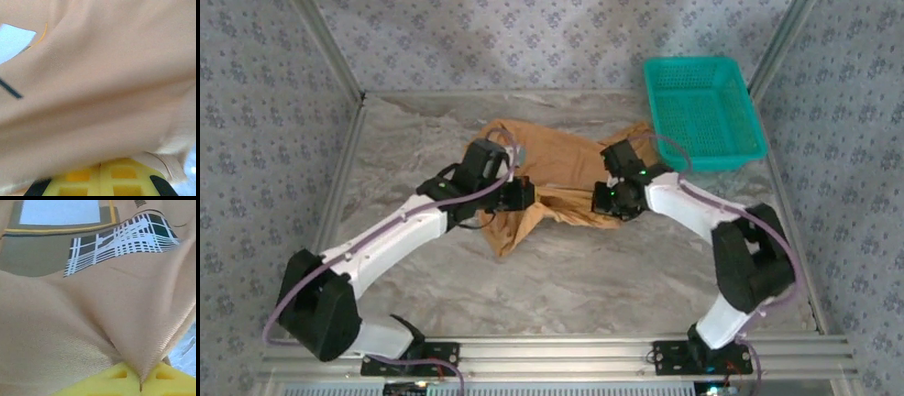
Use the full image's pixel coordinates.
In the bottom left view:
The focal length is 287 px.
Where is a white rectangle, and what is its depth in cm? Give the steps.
Pixel: (60, 208)
Endpoints: (22, 206), (99, 211)
Size in pixels = √((99 − 22)² + (211 − 206)²) = 77 px
Actual size ≈ 6.7 cm
Distance = focal length × actual size / size in pixels = 287 × 6.7 / 77 = 25.0 cm
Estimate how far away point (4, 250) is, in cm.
22.2
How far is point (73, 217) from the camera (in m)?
0.26
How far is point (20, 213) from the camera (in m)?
0.24
